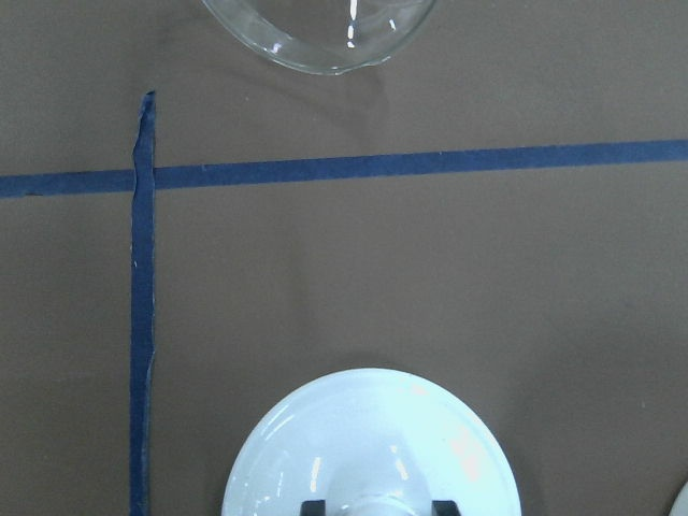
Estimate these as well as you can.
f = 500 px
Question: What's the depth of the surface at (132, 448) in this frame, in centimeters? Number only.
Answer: 19

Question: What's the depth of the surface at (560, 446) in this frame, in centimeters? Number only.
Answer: 20

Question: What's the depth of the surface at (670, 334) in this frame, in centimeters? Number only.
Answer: 21

